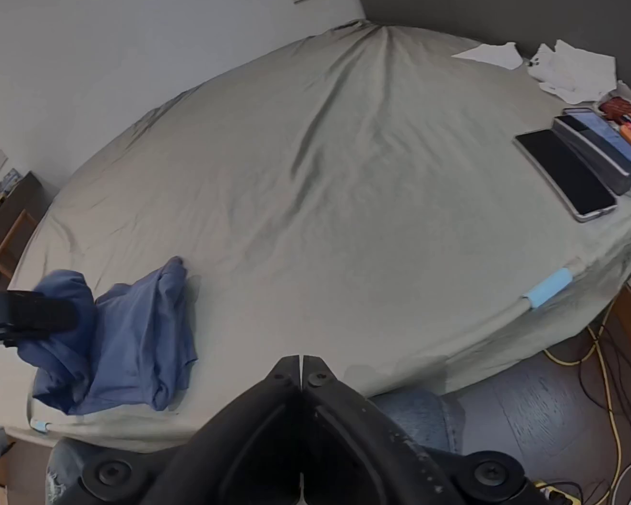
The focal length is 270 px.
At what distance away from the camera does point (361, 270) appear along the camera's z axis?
0.254m

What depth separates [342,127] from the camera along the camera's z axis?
41.7 cm

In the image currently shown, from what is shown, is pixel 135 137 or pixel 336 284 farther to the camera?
pixel 135 137

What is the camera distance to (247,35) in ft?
3.446

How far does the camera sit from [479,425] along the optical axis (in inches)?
18.55

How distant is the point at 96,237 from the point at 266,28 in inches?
49.34

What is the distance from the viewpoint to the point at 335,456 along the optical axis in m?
0.066

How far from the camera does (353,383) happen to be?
7.74 inches

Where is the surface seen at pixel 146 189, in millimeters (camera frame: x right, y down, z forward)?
(-387, -141, 534)

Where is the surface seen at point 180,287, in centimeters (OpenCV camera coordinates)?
(-15.6, 4.1, 29.0)

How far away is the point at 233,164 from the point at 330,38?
37.41 inches

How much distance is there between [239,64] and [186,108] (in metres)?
0.480

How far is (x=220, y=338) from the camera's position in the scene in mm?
255

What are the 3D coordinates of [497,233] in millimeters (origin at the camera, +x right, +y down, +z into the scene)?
(178, -16, 228)

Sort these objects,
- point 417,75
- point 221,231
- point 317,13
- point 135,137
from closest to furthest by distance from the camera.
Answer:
point 221,231 < point 417,75 < point 135,137 < point 317,13

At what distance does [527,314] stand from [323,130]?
39.3 cm

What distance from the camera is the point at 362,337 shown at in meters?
0.217

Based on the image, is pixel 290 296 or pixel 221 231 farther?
pixel 221 231

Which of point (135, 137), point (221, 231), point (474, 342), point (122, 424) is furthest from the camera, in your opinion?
point (135, 137)

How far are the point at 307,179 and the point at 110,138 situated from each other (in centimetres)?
155.6

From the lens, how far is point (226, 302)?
278mm

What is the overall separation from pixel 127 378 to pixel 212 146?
1.595 feet

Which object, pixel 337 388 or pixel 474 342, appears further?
pixel 474 342
